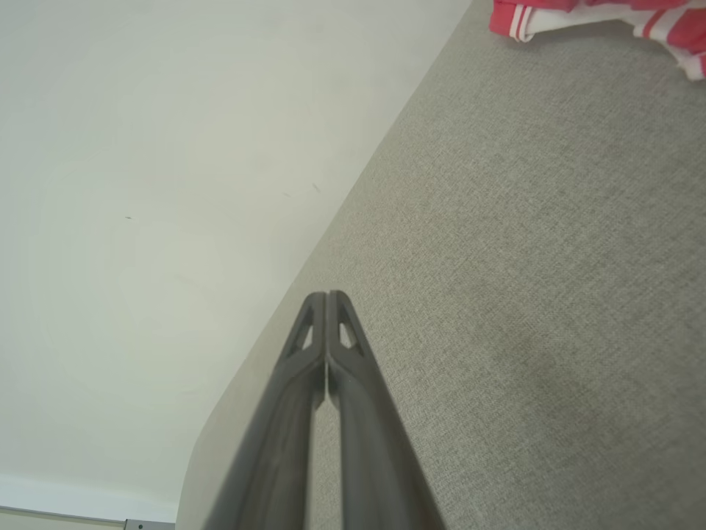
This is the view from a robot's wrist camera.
- What's the depth of pixel (8, 177) in this frame? (Unit: inches) Just the number.
= 16.3
- depth from camera for pixel (471, 445)
(Unit: inches) Just the number.
= 6.8
- Now find how far pixel (48, 198) is from pixel (8, 177). (Unit: inches) Just the number.
= 1.8
- camera to pixel (43, 29) distance pls
(Unit: inches) Just the number.
= 14.0
- Which is nearer to the camera, would you say: pixel (48, 198) or pixel (586, 119)?
= pixel (586, 119)
